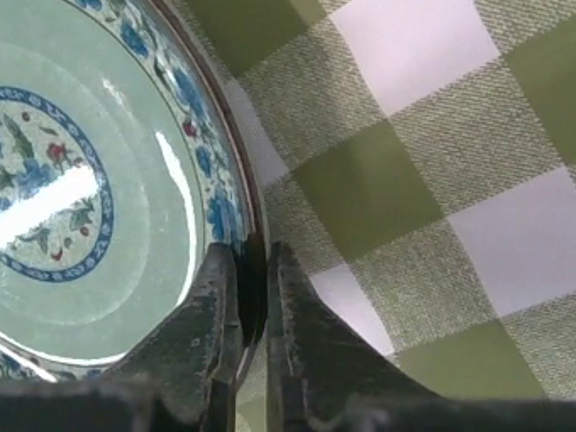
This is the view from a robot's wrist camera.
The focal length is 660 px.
3D distance between the surface at (519,224) and the surface at (41,134) = 11 cm
depth order the surface at (7,185) vs the surface at (519,224) - farther = the surface at (7,185)
the surface at (536,183) vs the surface at (4,287) farther = the surface at (4,287)
the surface at (41,134) depth = 16 cm
less depth (the surface at (339,376) vs the surface at (43,82)) = the surface at (339,376)
